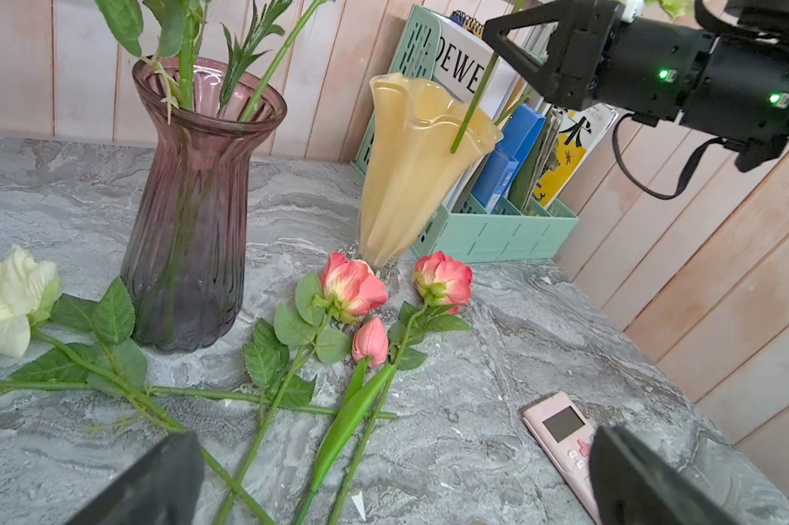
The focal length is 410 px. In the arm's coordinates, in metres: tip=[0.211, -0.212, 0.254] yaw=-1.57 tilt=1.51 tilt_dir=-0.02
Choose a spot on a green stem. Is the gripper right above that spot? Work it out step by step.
Green stem: at (304, 352)
Where the gripper would land: below the image
Error right in the image: about 0.000 m
Error up in the image: about 0.221 m
Image right, in the arm's axes = (cos(yaw), sin(yaw)) = (cos(-1.57), sin(-1.57)) = (0.001, -1.000)
Image up, in the arm's axes = (-sin(yaw), cos(yaw)) = (1.000, 0.001)
Move = error right * image right + error up * image up = 0.000 * (0.001, -1.000) + 0.221 * (1.000, 0.001) = (0.221, 0.000) m
Target = tip + move = (0.211, -0.212) + (0.221, 0.000) = (0.432, -0.212) m
Length of the move = sqrt(0.221^2 + 0.000^2) = 0.221 m
Lined up (within 0.02 m)? 0.221 >= 0.02, so no
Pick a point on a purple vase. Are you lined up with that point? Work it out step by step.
Purple vase: at (185, 250)
Where the gripper would land: below the image
Error right in the image: about -0.112 m
Error up in the image: about 0.195 m
Image right, in the arm's axes = (cos(yaw), sin(yaw)) = (cos(-1.57), sin(-1.57)) = (0.001, -1.000)
Image up, in the arm's axes = (-sin(yaw), cos(yaw)) = (1.000, 0.001)
Move = error right * image right + error up * image up = -0.112 * (0.001, -1.000) + 0.195 * (1.000, 0.001) = (0.195, 0.112) m
Target = tip + move = (0.211, -0.212) + (0.195, 0.112) = (0.406, -0.100) m
Length of the move = sqrt(0.195^2 + 0.112^2) = 0.225 m
Lined up (within 0.02 m)? 0.225 >= 0.02, so no
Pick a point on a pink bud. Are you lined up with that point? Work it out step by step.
Pink bud: at (440, 273)
Where the gripper would land: below the image
Error right in the image: about 0.135 m
Error up in the image: about 0.342 m
Image right, in the arm's axes = (cos(yaw), sin(yaw)) = (cos(-1.57), sin(-1.57)) = (0.001, -1.000)
Image up, in the arm's axes = (-sin(yaw), cos(yaw)) = (1.000, 0.001)
Move = error right * image right + error up * image up = 0.135 * (0.001, -1.000) + 0.342 * (1.000, 0.001) = (0.342, -0.135) m
Target = tip + move = (0.211, -0.212) + (0.342, -0.135) = (0.553, -0.347) m
Length of the move = sqrt(0.342^2 + (-0.135)^2) = 0.368 m
Lined up (within 0.02 m)? 0.368 >= 0.02, so no
